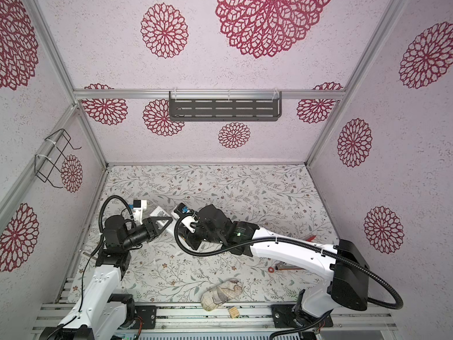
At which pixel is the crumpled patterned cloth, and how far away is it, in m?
(226, 291), 0.777 m
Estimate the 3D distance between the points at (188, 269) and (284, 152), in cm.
83.2
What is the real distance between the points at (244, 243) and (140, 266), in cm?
51.5
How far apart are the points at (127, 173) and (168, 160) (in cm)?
24.1
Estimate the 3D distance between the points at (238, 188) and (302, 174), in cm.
37.9
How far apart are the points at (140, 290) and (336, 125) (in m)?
1.142
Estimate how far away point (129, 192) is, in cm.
111.2
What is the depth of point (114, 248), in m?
0.633
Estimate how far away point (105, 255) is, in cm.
63.1
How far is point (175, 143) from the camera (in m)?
1.173
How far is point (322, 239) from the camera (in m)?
0.944
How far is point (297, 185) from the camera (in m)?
1.139
